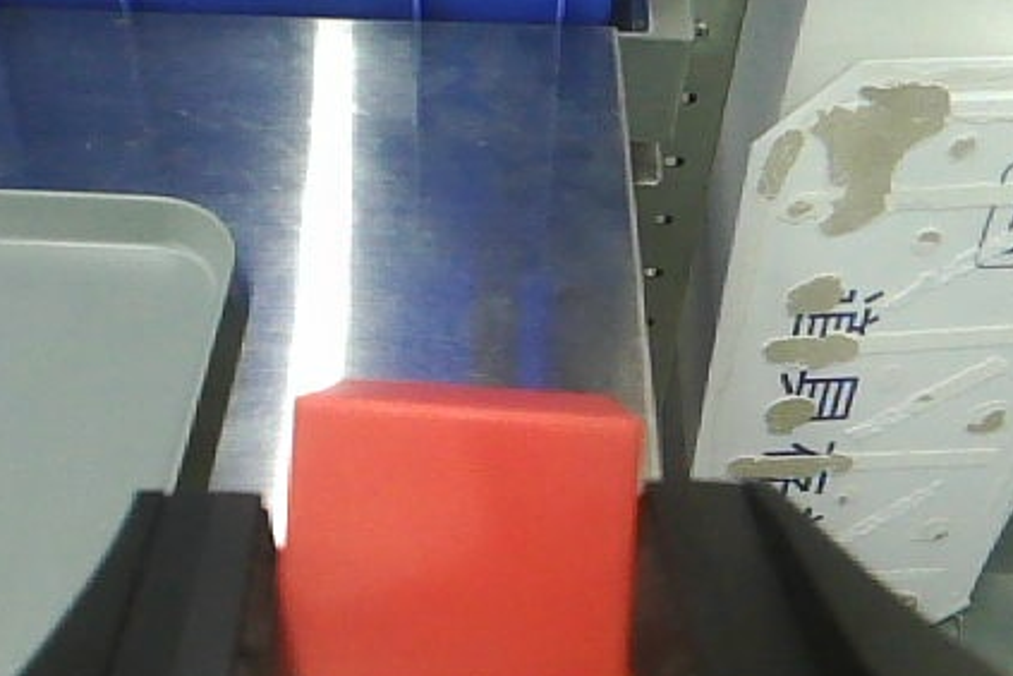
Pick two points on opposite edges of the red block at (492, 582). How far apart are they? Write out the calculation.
Physical size ≈ 3.3 cm
Edge pixels: (277, 570), (634, 591)
Size in the image = √((634 - 277)² + (591 - 570)²) = 358 px
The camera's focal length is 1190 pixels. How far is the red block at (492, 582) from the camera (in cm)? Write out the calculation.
Depth = focal length × physical size / size in the image = 1190 × 3.3 / 358 = 11.0 cm
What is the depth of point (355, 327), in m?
0.404
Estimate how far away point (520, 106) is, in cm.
49.8
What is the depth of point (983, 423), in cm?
102.0
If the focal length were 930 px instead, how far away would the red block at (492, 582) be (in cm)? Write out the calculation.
Depth = focal length × physical size / size in the image = 930 × 3.3 / 358 = 8.6 cm
